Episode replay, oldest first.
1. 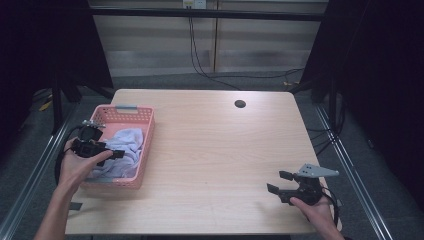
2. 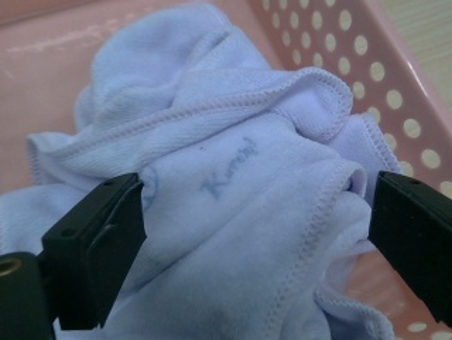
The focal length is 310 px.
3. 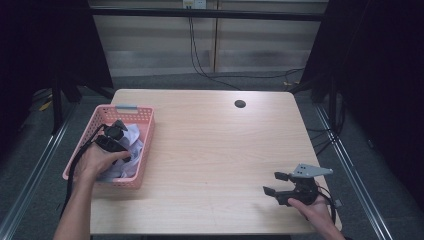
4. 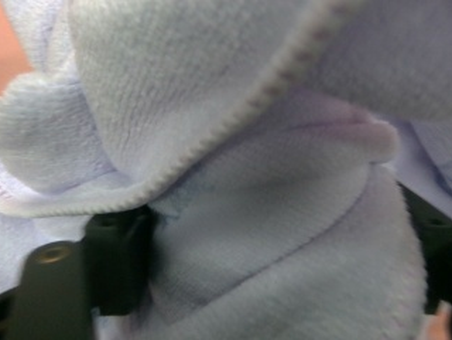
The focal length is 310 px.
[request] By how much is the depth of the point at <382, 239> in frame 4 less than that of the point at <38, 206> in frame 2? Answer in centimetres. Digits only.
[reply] 7.1
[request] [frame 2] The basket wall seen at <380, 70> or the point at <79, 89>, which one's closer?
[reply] basket wall seen at <380, 70>
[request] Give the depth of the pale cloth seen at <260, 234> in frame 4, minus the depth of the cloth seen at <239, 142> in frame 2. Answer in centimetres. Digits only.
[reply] -5.8
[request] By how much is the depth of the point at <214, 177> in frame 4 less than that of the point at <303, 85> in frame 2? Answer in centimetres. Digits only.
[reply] 6.3
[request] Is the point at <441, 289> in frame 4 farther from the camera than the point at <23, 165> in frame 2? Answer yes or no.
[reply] no
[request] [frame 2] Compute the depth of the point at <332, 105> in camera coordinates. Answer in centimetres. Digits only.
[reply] 13.9
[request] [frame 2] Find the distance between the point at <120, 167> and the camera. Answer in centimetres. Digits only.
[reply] 12.2
